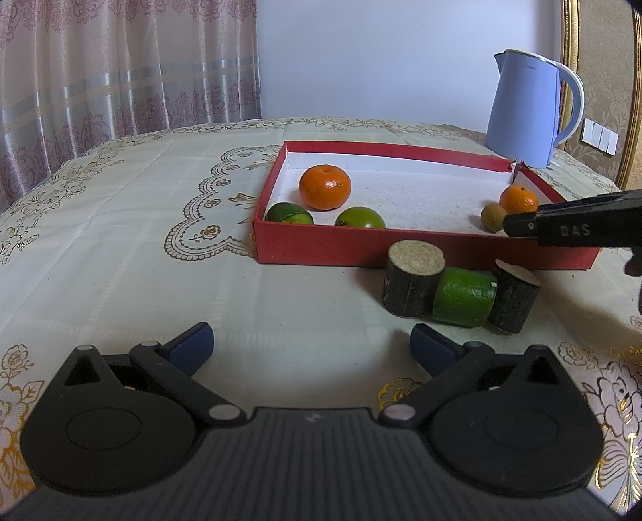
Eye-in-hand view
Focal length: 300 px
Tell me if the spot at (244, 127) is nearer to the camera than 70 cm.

Yes.

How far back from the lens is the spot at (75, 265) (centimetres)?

19.7

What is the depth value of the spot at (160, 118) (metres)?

0.809

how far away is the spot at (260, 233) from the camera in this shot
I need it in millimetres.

188

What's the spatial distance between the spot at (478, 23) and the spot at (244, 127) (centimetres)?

97.2

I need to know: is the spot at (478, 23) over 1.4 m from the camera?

No.

